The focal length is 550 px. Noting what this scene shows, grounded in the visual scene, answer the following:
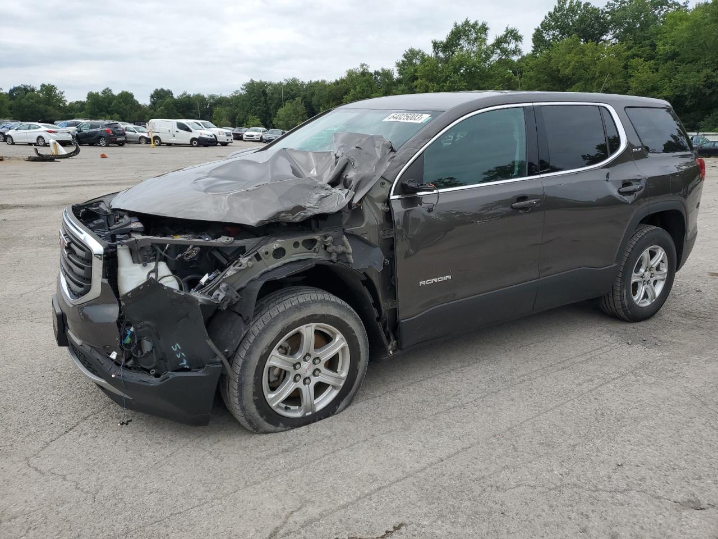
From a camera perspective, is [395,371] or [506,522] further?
[395,371]

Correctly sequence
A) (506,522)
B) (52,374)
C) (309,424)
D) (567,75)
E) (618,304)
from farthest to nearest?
(567,75)
(618,304)
(52,374)
(309,424)
(506,522)

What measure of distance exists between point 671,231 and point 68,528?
5123 mm

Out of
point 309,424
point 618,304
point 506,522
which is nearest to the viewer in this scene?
point 506,522

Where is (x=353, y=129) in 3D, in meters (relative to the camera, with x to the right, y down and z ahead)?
(-0.04, -1.01, 3.99)

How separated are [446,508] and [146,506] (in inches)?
54.6

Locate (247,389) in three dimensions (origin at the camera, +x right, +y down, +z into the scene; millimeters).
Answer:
(-593, 638, 2930)

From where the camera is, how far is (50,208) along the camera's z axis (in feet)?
34.5

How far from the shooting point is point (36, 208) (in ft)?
34.7

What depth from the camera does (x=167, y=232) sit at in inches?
126

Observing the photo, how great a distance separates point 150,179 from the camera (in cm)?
399

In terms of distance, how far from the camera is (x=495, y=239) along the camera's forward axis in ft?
12.1

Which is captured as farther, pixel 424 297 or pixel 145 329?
pixel 424 297

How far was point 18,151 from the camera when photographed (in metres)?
27.5

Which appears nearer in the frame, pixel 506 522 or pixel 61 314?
pixel 506 522

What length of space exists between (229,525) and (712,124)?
52.2 meters

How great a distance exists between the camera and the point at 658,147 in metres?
4.73

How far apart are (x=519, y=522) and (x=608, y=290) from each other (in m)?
2.74

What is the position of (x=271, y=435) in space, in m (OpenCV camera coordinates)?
(-0.50, 0.94, 3.11)

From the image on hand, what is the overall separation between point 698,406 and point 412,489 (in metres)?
2.05

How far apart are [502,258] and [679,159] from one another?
231 centimetres

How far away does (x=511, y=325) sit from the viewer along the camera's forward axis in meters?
4.83

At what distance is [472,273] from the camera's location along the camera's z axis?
12.0ft
